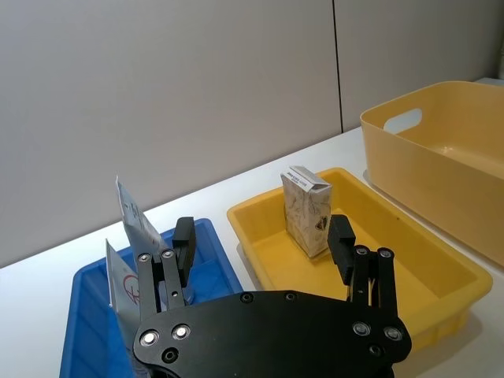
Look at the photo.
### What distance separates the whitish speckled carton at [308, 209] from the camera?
I'd estimate 383 mm.

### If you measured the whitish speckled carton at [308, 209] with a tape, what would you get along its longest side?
Somewhere around 122 mm.

